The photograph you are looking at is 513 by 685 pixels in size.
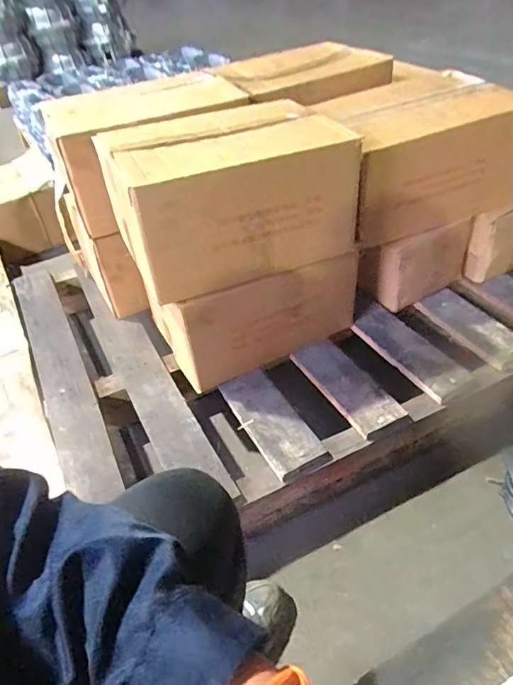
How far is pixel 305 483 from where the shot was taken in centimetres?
81.4

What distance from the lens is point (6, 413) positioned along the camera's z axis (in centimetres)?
100.3

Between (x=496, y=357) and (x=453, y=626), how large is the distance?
0.583 m

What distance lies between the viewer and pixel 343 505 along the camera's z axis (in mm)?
901

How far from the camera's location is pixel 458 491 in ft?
2.915

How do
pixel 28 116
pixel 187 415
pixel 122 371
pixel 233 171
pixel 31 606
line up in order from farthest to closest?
pixel 28 116
pixel 122 371
pixel 187 415
pixel 233 171
pixel 31 606

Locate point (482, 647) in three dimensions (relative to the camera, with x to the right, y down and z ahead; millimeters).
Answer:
(220, 296, 473)

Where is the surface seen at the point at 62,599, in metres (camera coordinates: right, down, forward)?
(-0.104, 0.138, 0.262)

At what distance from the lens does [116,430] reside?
1058 millimetres

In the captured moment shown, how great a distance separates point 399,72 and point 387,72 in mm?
32

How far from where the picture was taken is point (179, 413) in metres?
0.894

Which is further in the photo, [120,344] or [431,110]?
[120,344]

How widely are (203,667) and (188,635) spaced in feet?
0.056

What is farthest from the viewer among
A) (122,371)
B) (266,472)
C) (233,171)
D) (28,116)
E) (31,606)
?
(28,116)

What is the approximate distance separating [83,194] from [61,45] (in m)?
1.558

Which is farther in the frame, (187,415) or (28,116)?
(28,116)

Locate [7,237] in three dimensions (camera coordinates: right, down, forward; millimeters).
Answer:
(-765, -321, 1499)

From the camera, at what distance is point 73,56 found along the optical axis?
213.2cm

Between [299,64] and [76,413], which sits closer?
[76,413]

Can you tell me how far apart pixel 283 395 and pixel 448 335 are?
0.391 m

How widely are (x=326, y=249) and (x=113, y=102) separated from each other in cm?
49.4

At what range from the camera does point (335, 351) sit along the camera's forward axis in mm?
964

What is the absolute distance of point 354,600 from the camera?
0.764m
